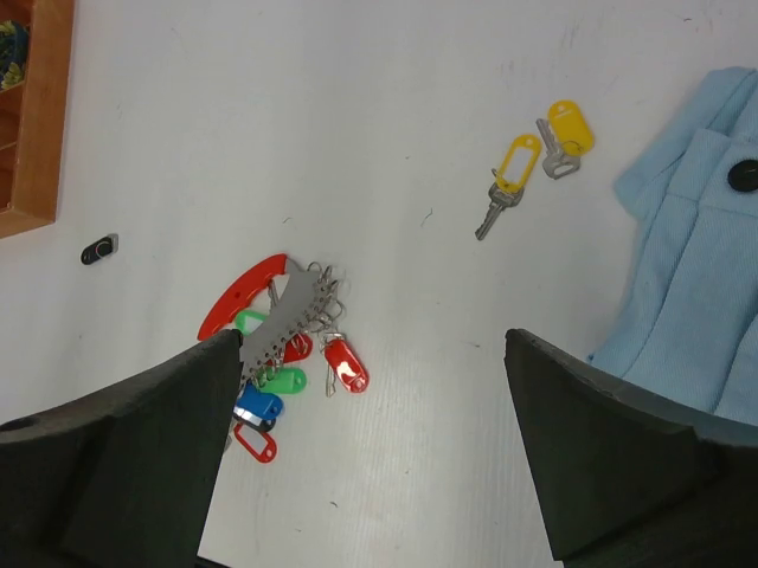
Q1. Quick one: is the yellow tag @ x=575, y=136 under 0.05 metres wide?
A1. Yes.

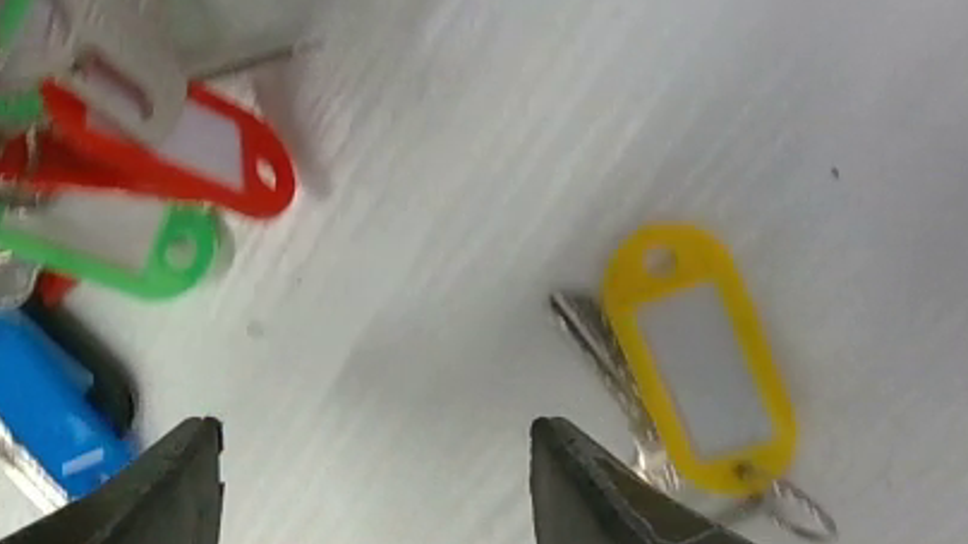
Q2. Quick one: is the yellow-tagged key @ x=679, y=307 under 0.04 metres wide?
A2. Yes.

